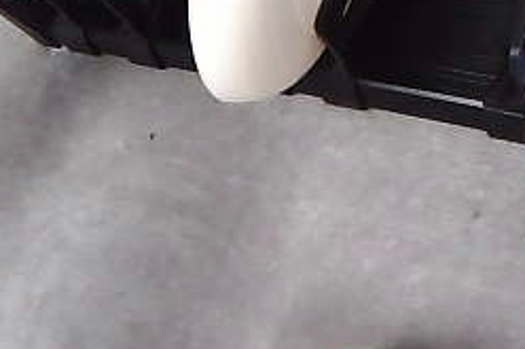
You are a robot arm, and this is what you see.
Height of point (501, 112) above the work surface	2.1 cm
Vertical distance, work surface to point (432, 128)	0.0 cm
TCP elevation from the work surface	29.2 cm
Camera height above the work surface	41.0 cm
